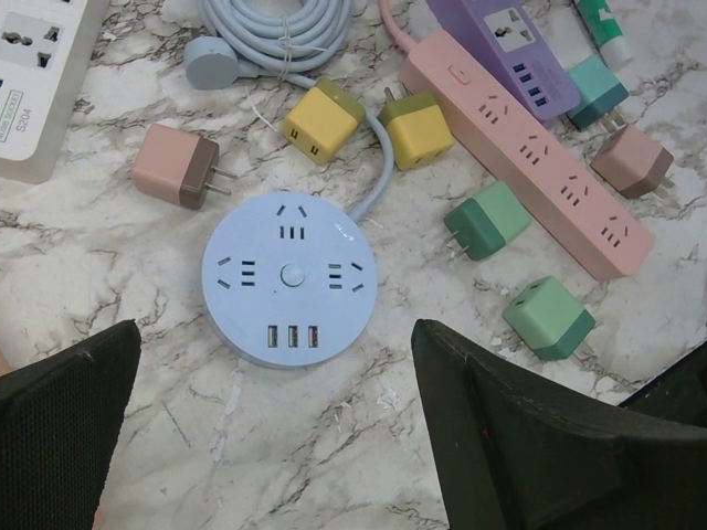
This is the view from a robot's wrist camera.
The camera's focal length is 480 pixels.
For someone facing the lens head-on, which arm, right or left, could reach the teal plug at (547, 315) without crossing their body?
Left

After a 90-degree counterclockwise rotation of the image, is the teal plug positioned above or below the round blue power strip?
Above

